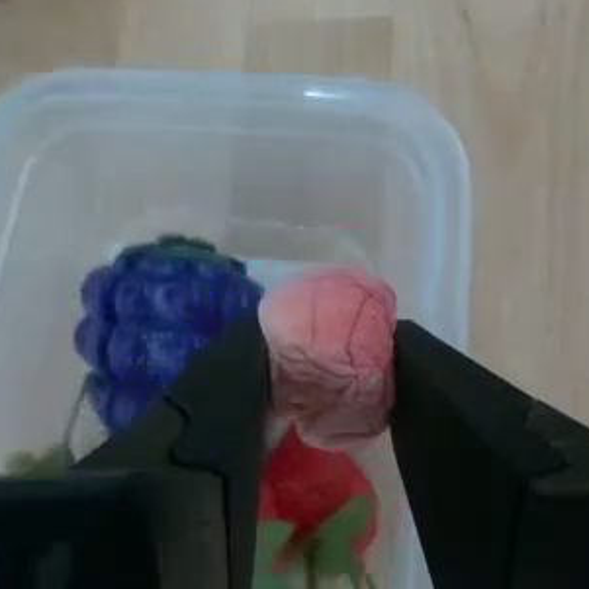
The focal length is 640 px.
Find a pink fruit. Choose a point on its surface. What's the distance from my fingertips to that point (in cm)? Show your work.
Where the fingertips would meet: pixel (336, 353), depth: about 11.0 cm
Pink fruit: pixel (329, 351), depth: about 9.4 cm
Forward = object depth - fingertip depth = 9.4 - 11.0 = -1.6 cm
Right of the fingertips: about -0.2 cm
Down from the fingertips: about -0.3 cm
Straight-line distance = sqrt(forward^2 + right^2 + down^2) = sqrt((-1.6)^2 + (-0.2)^2 + (-0.3)^2) = 1.6 cm
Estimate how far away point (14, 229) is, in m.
0.17
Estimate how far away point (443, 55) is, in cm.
19.9
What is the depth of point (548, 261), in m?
0.18
